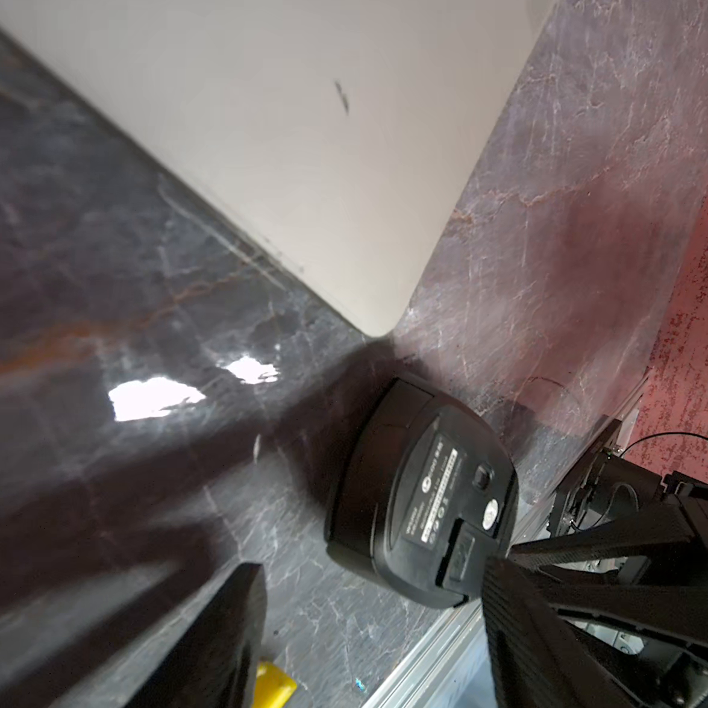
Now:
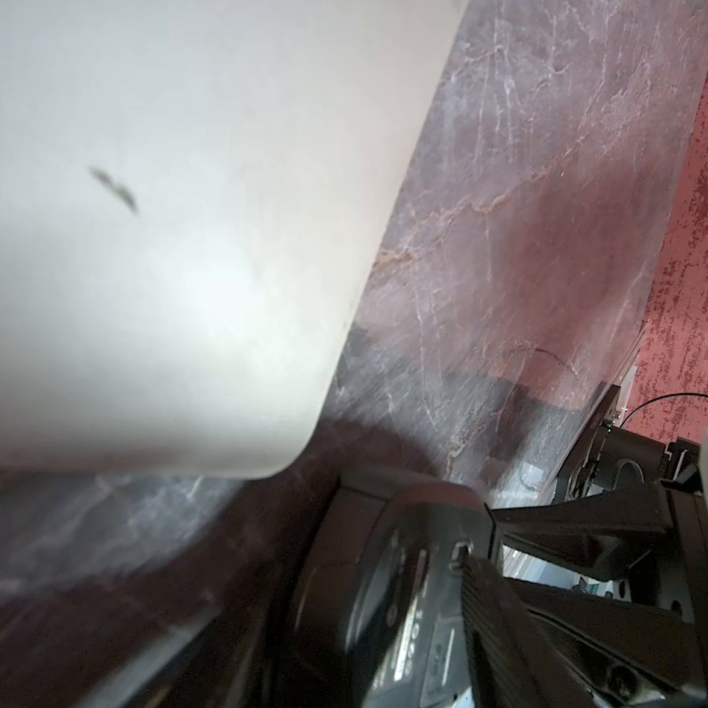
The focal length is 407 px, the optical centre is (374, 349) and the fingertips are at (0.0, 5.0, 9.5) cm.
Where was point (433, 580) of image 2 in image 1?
[459, 481]
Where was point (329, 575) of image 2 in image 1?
[385, 432]
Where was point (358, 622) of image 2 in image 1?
[401, 476]
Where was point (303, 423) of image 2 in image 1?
[404, 290]
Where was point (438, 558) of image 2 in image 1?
[465, 467]
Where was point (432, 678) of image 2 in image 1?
[454, 568]
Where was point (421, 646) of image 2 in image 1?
[445, 526]
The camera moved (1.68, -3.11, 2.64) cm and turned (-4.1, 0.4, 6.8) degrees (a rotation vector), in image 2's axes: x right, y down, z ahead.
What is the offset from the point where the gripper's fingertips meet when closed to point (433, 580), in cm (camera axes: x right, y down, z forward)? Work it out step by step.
Same point in image 1: (459, 481)
Lens distortion: small
Without the rotation = (459, 481) rotated by (4.1, -0.4, -6.8) degrees = (467, 439)
Disparity in y = 439 - 580 = -141 px
Pixels from centre = 439 - 349 = 90 px
Depth = (focal length * move down - pixels from centre * move ahead) / disparity = (407 * (-3.11) - 90 * 2.64) / (-141) = (-1265.77 - 237.6) / (-141) = -1503.37 / (-141) = 10.7 cm
Right of the camera ≈ 1.6 cm
Down from the camera ≈ 5.7 cm
Offset = (right, down, depth) - fingertips = (1.6, 5.7, 10.7) - (0.0, 5.0, 9.5) = (1.6, 0.7, 1.2) cm
Between the fingers? maybe
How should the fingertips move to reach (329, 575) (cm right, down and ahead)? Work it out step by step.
Same point in image 1: (385, 432)
Lens distortion: small
Without the rotation = (385, 432) rotated by (4.1, -0.4, -6.8) degrees = (390, 400)
Disparity in y = 400 - 575 = -175 px
Pixels from centre = 400 - 349 = 51 px
Depth = (focal length * move down - pixels from centre * move ahead) / disparity = (407 * (-3.11) - 51 * 2.64) / (-175) = (-1265.77 - 134.64) / (-175) = -1400.41 / (-175) = 8.0 cm
Right of the camera ≈ -0.9 cm
Down from the camera ≈ 4.2 cm
Offset = (right, down, depth) - fingertips = (-0.9, 4.2, 8.0) - (0.0, 5.0, 9.5) = (-0.9, -0.8, -1.5) cm
Between the fingers? maybe
